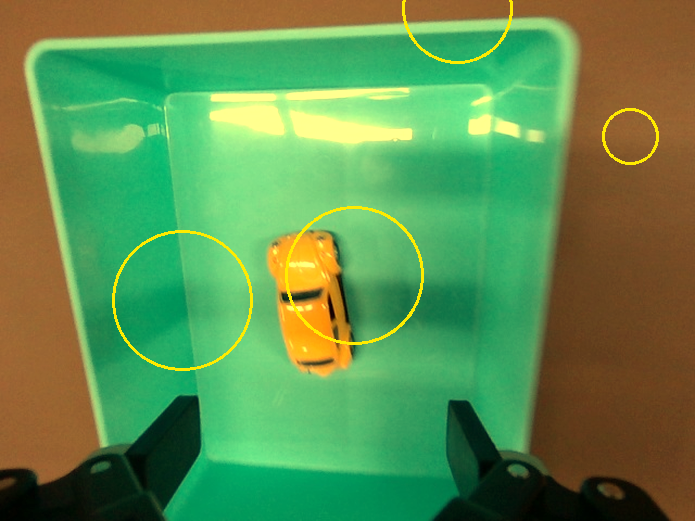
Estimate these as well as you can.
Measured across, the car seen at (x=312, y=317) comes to 45 mm.
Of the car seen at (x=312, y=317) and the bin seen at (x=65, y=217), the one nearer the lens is the bin.
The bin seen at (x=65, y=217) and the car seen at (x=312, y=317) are 147 mm apart.
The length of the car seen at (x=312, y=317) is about 102 mm.
